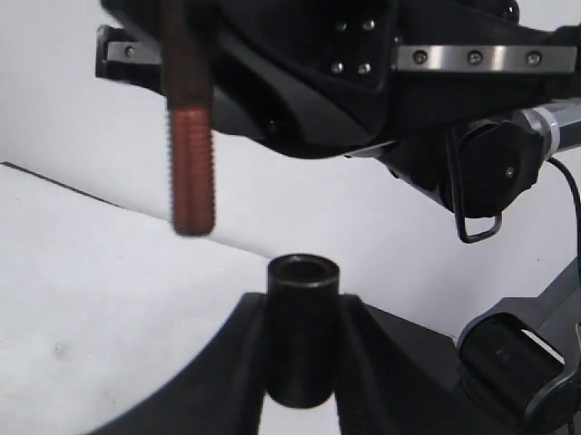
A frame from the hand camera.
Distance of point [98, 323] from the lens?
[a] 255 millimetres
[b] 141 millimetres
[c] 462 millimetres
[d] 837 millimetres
c
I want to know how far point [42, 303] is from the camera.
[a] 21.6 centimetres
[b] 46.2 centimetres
b
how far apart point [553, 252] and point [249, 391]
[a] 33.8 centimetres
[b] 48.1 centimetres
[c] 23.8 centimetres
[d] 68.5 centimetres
d
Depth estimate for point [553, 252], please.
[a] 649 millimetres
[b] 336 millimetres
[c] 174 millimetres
a
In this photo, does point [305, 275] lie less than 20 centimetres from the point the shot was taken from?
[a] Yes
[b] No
a
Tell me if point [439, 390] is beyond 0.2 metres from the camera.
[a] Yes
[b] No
b
